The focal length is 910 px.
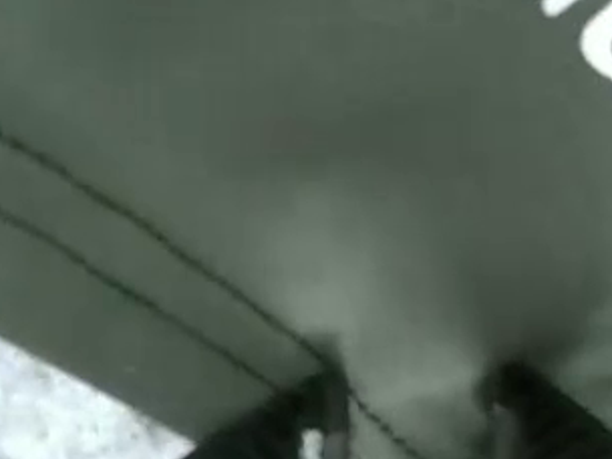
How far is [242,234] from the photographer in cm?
10.5

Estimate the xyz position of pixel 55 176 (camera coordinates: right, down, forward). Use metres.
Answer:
(-0.027, -0.006, 0.100)

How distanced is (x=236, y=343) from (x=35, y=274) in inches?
0.96

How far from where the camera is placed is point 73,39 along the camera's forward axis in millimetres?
93

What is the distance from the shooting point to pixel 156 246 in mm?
105

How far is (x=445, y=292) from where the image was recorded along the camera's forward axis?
11.0cm

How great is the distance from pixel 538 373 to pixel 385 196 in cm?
3.4

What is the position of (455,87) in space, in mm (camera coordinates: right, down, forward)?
(16, -15, 97)

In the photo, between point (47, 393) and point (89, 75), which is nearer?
point (89, 75)

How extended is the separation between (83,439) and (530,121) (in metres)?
0.072

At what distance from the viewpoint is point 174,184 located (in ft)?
0.332

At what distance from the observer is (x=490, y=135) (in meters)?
0.100

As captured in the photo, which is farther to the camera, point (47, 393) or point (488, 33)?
point (47, 393)

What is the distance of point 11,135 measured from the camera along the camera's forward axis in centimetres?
9.8

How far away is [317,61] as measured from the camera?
95 millimetres

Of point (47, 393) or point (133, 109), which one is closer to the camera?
point (133, 109)

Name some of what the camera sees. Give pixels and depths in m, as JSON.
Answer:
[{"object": "dark olive shirt", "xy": [250, 11], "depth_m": 0.092}]

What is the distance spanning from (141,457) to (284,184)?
0.048 metres
